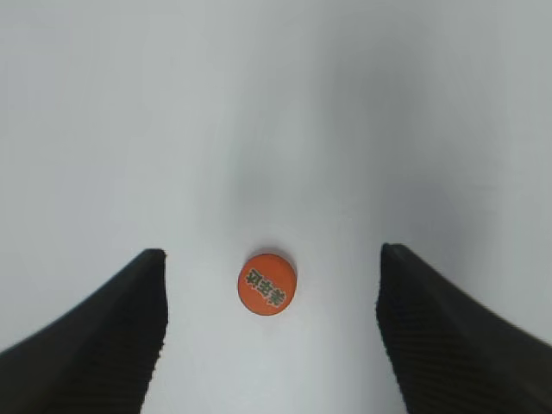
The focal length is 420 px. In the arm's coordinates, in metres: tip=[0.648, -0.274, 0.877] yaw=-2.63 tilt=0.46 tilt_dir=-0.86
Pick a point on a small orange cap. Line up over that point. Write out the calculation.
Small orange cap: pixel (267, 282)
Where the gripper would land: (288, 246)
Offset right in the picture: about -0.009 m
Offset up in the picture: about -0.016 m
Picture right, in the arm's axes = (cos(yaw), sin(yaw)) = (cos(-2.63), sin(-2.63)) = (-0.872, -0.490)
Picture up, in the arm's axes = (-sin(yaw), cos(yaw)) = (0.490, -0.872)
Move = offset right * picture right + offset up * picture up = -0.009 * (-0.872, -0.490) + (-0.016) * (0.490, -0.872) = (0.000, 0.018) m
Target = tip + move = (0.648, -0.274) + (0.000, 0.018) = (0.648, -0.256) m
Distance to move = sqrt(0.000^2 + 0.018^2) = 0.018 m
Lined up before moving (within 0.02 m)? 0.018 < 0.02, so yes
